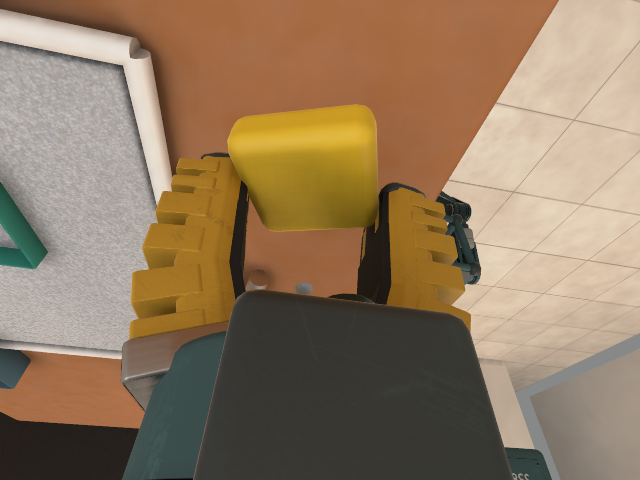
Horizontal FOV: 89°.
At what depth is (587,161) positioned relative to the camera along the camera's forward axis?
1.142m

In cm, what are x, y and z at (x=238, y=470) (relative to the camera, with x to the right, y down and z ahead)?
(-0.7, 2.0, 2.8)

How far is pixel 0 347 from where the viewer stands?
0.500 meters

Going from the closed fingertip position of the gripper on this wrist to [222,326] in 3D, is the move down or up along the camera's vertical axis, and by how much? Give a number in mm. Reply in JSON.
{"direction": "down", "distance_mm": 29}

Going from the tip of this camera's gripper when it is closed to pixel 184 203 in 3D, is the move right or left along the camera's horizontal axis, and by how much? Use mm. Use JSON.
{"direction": "left", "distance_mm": 37}

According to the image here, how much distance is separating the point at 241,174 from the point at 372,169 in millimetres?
43

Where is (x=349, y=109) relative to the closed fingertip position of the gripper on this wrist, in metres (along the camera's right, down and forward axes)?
(0.013, -0.030, -0.031)

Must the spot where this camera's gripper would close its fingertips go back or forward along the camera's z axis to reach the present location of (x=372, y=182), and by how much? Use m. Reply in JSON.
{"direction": "back", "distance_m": 0.020}

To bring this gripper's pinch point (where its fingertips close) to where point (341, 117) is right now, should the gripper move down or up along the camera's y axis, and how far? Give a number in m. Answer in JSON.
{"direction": "up", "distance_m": 0.027}

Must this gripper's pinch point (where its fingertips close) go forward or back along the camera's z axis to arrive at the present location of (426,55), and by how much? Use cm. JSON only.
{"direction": "forward", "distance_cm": 6.6}

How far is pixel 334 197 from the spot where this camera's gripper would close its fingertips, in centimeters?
1.9

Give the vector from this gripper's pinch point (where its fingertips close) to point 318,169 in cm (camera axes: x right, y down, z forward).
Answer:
(0.3, -1.3, -2.6)

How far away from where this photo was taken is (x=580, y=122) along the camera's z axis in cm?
103.5

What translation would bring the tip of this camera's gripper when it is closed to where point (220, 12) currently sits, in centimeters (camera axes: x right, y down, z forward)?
(-5.2, -11.8, 5.2)

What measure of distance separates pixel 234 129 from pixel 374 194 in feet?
0.168

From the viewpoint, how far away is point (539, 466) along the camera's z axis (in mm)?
595

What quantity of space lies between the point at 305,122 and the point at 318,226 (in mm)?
42

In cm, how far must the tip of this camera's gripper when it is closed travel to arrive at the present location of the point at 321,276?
24.5

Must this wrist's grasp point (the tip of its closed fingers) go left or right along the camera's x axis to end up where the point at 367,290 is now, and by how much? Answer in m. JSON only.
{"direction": "right", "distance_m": 0.020}

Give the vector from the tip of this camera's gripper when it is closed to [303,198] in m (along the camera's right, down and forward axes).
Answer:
(-0.002, -0.005, -0.014)
